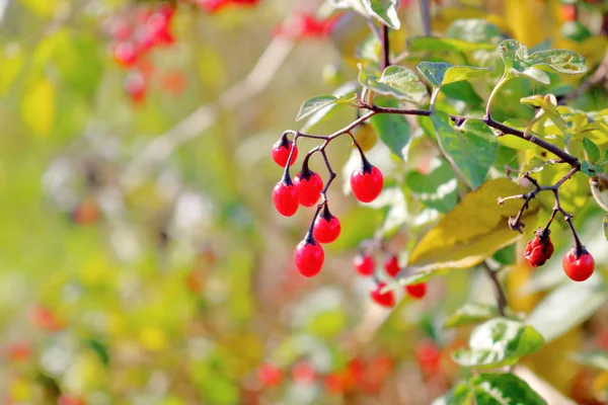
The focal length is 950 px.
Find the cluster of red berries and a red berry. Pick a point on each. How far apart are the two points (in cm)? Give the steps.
Cluster of red berries: pixel (311, 196), depth ~ 26.5 cm
Red berry: pixel (367, 183), depth ~ 26.1 cm
Difference in the image plane ~ 1.6 cm
Depth difference = 26.5 - 26.1 = 0.4 cm
Distance = sqrt(difference in the image plane**2 + depth difference**2) = sqrt(1.6**2 + 0.4**2) = 1.6 cm
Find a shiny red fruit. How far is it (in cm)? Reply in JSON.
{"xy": [309, 257], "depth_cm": 26.8}
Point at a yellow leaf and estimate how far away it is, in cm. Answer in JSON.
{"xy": [473, 229], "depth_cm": 27.2}
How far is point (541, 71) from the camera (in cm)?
23.3
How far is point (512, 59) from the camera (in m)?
0.238
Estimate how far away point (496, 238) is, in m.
0.270
